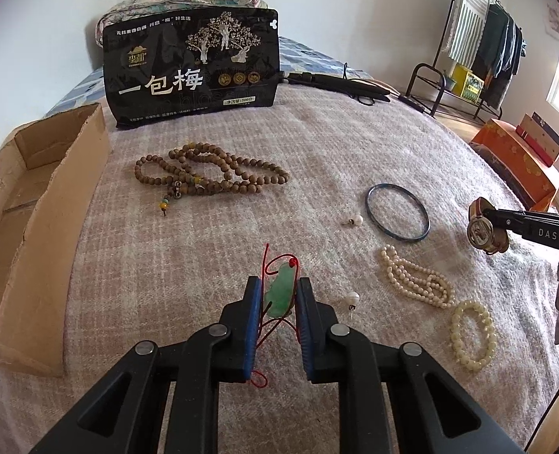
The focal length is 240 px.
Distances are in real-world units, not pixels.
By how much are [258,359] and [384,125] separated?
1.212ft

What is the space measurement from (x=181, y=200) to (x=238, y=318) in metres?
0.133

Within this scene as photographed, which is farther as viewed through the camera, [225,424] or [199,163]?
[199,163]

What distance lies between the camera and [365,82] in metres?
0.514

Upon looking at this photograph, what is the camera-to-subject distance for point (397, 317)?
0.141m

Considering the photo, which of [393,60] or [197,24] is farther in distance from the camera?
[393,60]

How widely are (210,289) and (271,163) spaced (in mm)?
132

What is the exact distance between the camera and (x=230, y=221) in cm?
17.7

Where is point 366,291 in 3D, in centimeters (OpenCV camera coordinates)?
(6.0, 4.4, 15.3)

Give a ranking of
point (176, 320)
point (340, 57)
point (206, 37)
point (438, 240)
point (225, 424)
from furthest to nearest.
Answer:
point (340, 57) → point (206, 37) → point (438, 240) → point (176, 320) → point (225, 424)

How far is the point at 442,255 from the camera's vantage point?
180 millimetres

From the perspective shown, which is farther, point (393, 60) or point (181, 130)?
point (393, 60)

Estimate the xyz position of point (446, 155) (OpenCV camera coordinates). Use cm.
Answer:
(27.0, -11.5, 30.6)

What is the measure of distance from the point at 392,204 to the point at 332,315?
0.526 ft

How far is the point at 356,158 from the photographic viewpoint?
0.253m

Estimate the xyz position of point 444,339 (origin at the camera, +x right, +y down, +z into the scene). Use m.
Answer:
(0.122, 0.083, 0.131)

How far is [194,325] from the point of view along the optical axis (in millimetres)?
125

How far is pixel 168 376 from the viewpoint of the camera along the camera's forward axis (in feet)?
0.202

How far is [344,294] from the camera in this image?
150mm

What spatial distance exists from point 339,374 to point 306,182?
177mm

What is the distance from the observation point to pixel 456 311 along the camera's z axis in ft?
0.466

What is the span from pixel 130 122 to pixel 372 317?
0.349 metres

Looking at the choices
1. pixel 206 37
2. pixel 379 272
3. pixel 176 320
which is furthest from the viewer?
pixel 206 37
